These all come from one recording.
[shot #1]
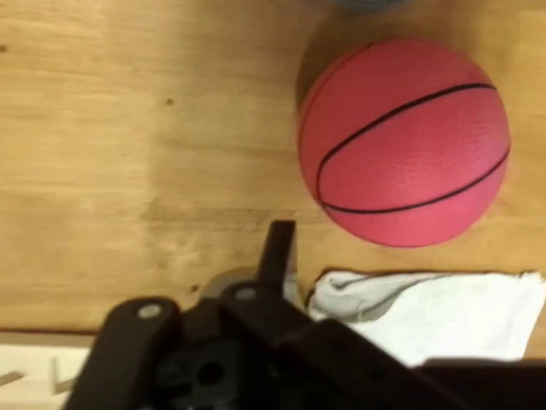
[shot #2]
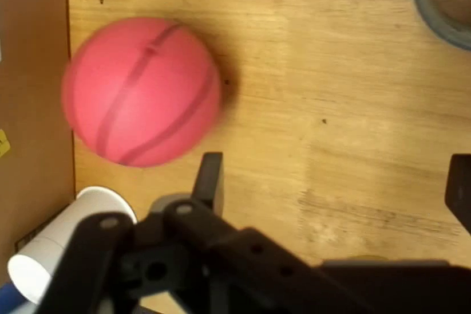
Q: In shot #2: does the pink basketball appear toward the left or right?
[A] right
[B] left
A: B
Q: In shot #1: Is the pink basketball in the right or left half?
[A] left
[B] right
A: B
